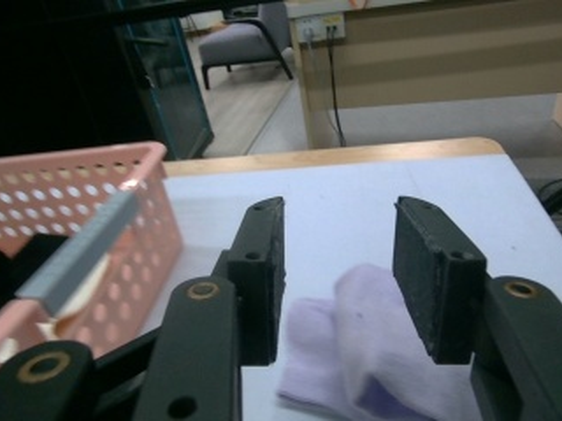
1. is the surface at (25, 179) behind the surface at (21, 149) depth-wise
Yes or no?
no
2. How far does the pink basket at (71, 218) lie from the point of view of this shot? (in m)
0.31 m
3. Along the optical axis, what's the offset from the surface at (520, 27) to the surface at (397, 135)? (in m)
0.79 m
